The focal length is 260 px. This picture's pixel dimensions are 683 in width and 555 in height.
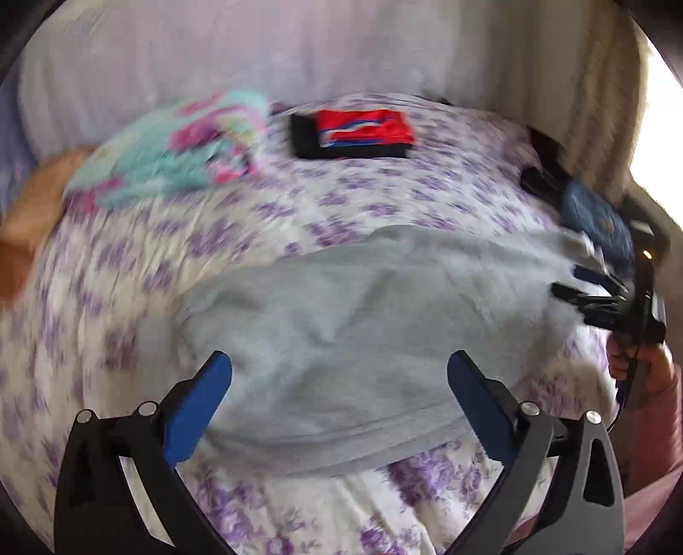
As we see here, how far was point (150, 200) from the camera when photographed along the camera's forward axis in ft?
1.152

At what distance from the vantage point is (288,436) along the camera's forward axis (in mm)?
152

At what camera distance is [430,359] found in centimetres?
20.5

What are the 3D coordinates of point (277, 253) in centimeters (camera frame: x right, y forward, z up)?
(-6.7, 28.0, 2.9)

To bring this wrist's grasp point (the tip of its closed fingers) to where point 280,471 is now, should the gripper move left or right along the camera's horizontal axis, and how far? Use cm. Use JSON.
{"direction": "left", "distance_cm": 3.8}

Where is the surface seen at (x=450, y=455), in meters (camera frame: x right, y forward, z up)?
(0.084, 0.153, -0.132)

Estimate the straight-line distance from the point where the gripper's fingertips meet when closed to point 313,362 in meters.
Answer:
0.069

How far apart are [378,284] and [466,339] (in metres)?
0.098

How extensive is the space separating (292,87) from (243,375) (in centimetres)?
78.9

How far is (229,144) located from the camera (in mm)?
350

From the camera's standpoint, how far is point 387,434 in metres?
0.162

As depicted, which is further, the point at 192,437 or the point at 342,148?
the point at 342,148

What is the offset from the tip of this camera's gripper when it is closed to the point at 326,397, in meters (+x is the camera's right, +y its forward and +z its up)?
(-0.009, 0.045, -0.049)

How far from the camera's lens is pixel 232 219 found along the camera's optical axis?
0.316 m

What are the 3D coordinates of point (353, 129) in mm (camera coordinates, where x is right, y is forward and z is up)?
(33, 537, 349)

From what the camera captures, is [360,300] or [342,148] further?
[342,148]

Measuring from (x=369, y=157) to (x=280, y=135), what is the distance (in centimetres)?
24.1

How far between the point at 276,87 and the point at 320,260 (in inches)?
26.78

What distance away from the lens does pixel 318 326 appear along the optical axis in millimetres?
205

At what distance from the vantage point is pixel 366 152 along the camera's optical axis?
1.763 feet

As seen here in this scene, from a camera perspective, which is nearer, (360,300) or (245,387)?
(245,387)

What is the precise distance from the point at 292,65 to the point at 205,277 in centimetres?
69.6

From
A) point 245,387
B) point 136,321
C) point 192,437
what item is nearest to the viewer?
point 192,437

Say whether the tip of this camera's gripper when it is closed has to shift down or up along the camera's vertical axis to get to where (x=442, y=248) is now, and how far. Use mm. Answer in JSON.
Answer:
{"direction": "up", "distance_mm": 73}

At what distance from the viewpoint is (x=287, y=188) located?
1.300 ft

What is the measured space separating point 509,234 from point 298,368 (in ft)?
1.234

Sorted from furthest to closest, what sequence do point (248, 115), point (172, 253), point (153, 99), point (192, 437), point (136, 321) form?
point (153, 99), point (248, 115), point (172, 253), point (136, 321), point (192, 437)
